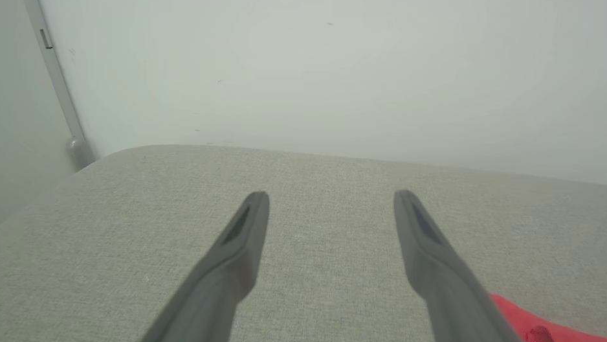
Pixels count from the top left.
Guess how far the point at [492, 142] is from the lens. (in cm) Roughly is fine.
That's 60 cm.
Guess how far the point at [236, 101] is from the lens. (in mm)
The point at [236, 101] sits about 679 mm away.
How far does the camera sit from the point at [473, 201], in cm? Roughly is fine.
Around 35 cm.
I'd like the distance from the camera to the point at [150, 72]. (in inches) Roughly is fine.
Its depth is about 27 in.
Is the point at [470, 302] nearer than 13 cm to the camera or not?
yes
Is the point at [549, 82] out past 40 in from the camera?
no
